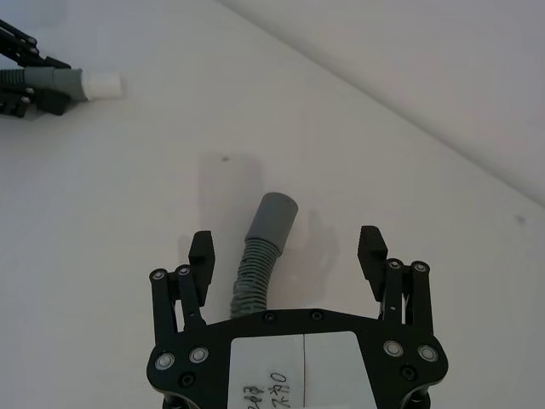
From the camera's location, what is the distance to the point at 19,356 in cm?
20.5

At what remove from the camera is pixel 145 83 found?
0.32 meters

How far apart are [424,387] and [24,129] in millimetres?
328

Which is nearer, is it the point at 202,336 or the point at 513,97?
the point at 202,336

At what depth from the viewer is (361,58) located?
35.2 cm

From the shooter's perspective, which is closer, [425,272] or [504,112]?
[425,272]

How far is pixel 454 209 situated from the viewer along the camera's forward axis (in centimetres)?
31.5

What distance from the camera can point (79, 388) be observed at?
20.3cm

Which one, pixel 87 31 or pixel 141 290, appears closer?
pixel 141 290

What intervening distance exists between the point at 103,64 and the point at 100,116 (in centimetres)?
6.5

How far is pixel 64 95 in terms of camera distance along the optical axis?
0.939 ft

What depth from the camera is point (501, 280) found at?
0.28 m

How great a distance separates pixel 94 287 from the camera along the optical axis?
9.14 inches

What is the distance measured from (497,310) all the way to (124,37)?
42.6 cm

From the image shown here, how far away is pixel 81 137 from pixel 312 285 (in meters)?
0.23

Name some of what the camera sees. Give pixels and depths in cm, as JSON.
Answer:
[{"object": "corrugated hose", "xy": [249, 285], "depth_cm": 21.2}]

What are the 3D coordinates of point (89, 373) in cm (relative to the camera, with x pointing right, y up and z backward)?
(-11.5, -10.6, -20.7)

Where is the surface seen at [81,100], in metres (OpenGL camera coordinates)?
(-0.172, 0.093, -0.296)
